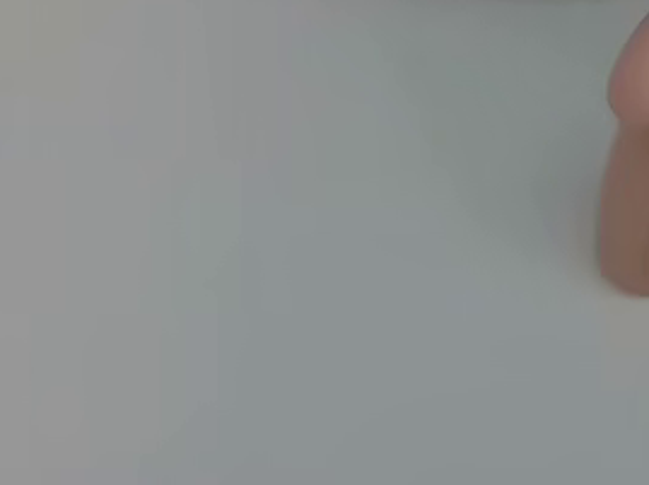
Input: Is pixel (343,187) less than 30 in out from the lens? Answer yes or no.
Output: Yes
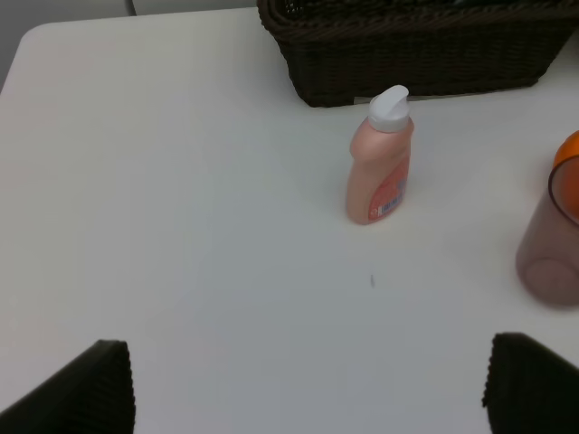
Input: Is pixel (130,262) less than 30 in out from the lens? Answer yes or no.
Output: Yes
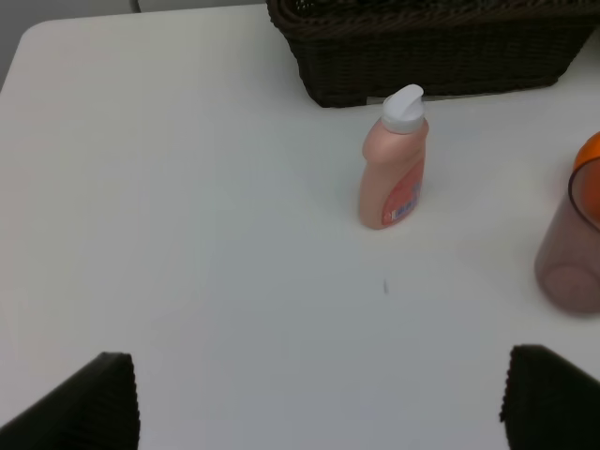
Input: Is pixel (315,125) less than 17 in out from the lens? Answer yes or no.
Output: No
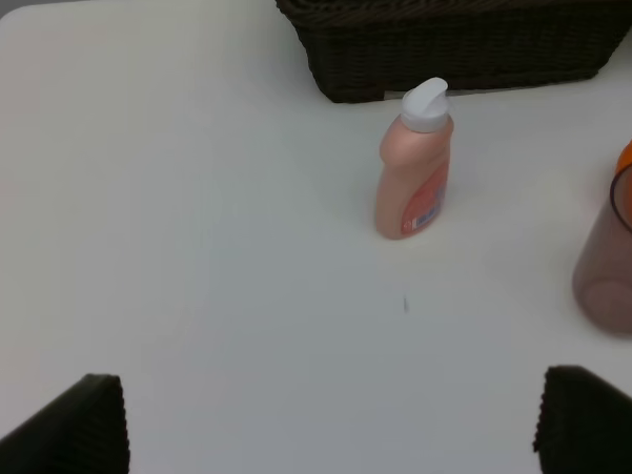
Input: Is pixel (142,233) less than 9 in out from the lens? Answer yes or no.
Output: No
